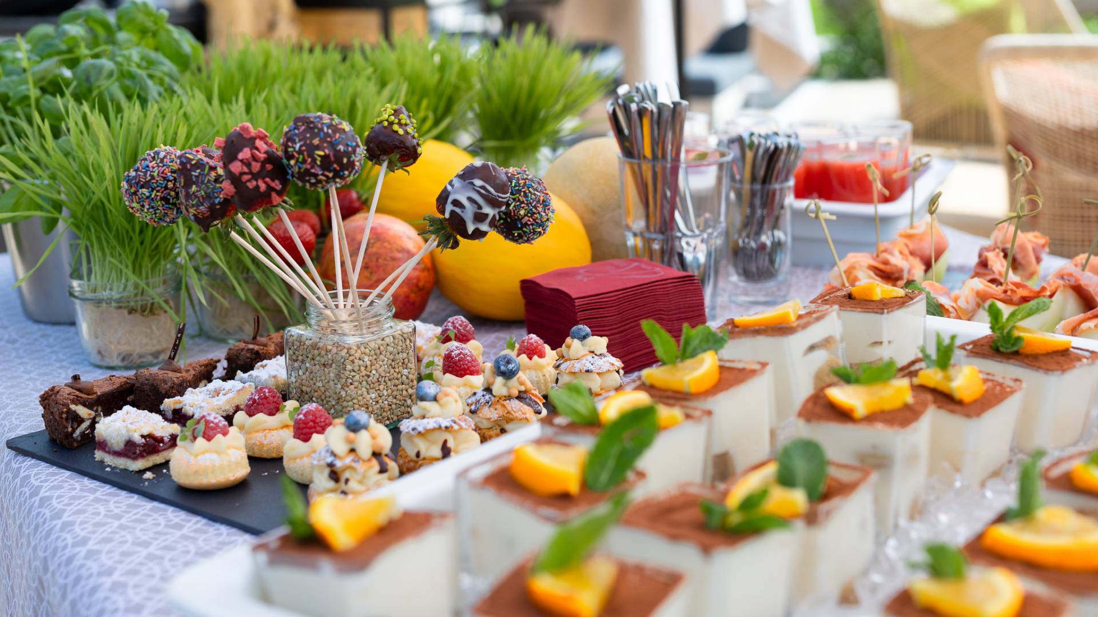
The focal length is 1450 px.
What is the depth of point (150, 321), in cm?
110.7
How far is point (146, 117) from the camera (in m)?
1.099
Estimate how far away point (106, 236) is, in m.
1.088
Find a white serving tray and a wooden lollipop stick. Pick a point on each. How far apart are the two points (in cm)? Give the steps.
White serving tray: pixel (861, 220), depth ~ 133.7 cm
Wooden lollipop stick: pixel (369, 220), depth ~ 97.9 cm
Gap in the image plane ~ 40.9 cm
Depth gap = 133.7 - 97.9 = 35.8 cm
Total distance = sqrt(gap in the image plane**2 + depth gap**2) = sqrt(40.9**2 + 35.8**2) = 54.4 cm
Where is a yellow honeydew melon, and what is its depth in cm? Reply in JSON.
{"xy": [508, 266], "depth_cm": 120.3}
